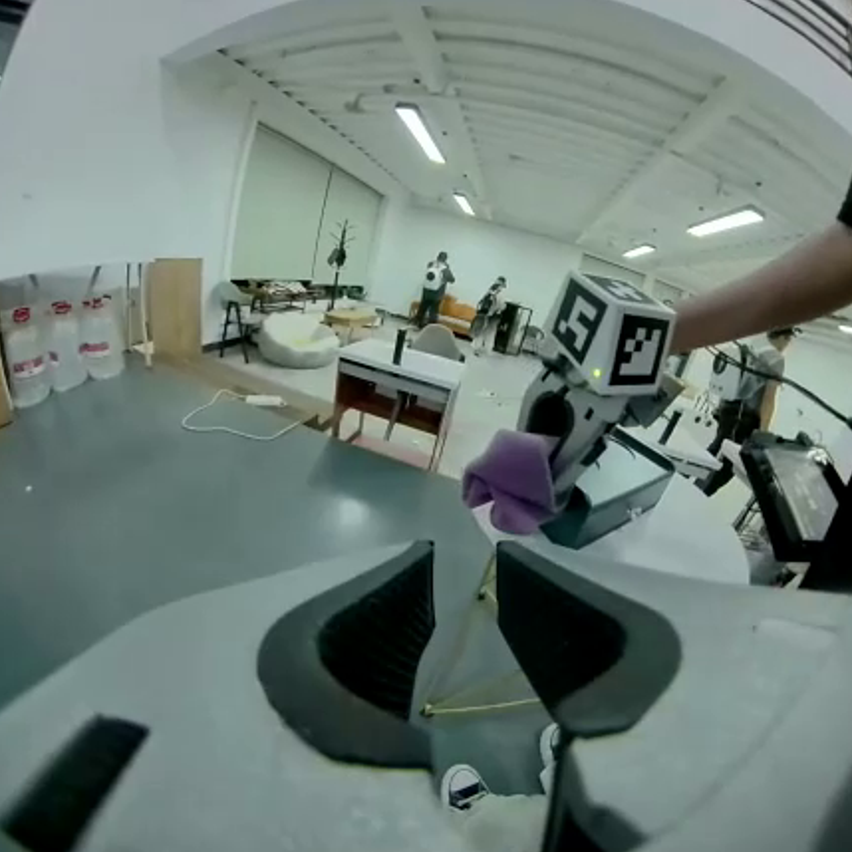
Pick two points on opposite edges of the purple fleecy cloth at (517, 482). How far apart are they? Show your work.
Actual size: about 7.9 cm
Endpoints: (463, 482), (551, 482)
Size in the image = 551 - 463 = 88 px
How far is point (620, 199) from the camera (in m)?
3.015
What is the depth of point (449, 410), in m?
1.450
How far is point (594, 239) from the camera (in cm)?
455.1
